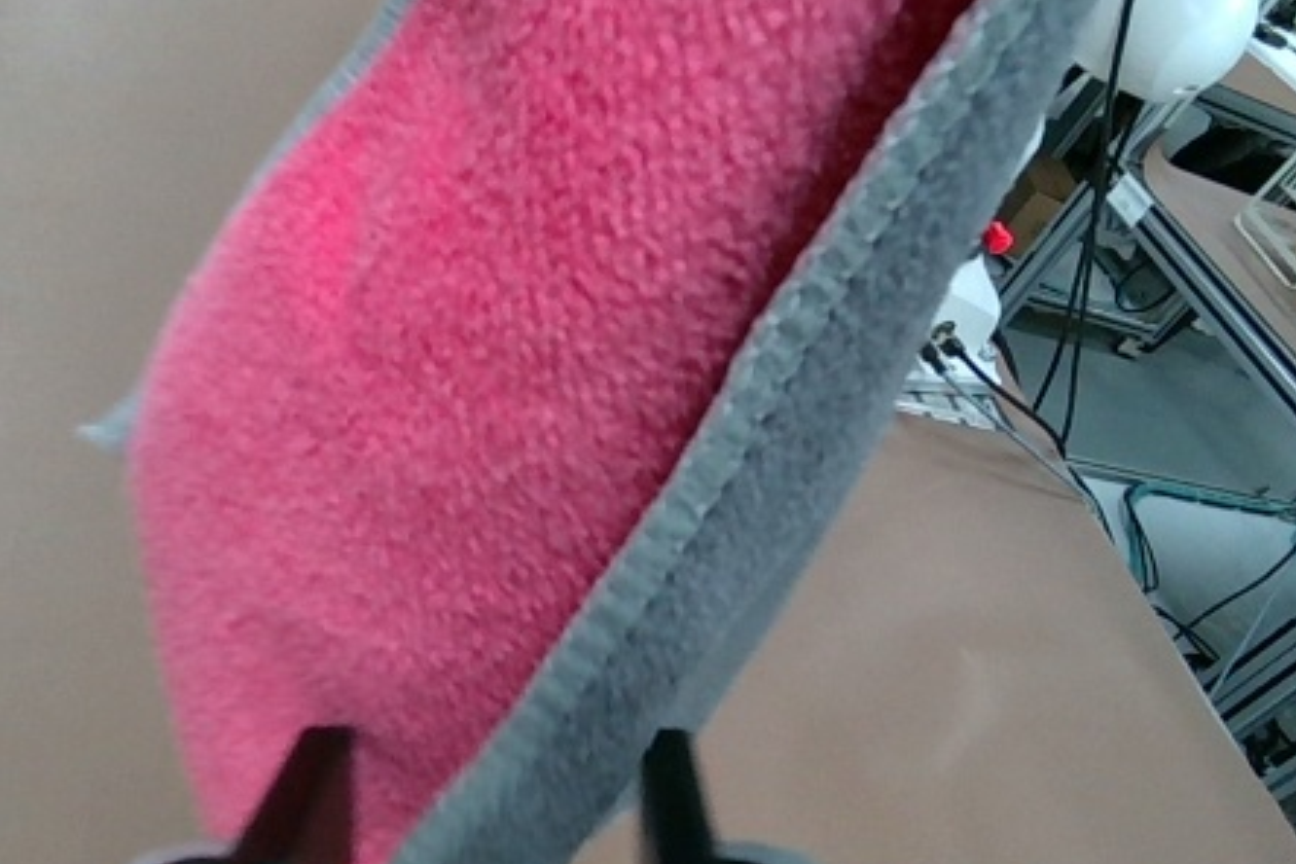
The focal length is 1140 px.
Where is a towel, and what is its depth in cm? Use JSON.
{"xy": [521, 383], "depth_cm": 12.9}
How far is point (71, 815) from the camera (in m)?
0.46
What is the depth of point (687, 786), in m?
0.14
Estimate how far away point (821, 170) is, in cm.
11.3
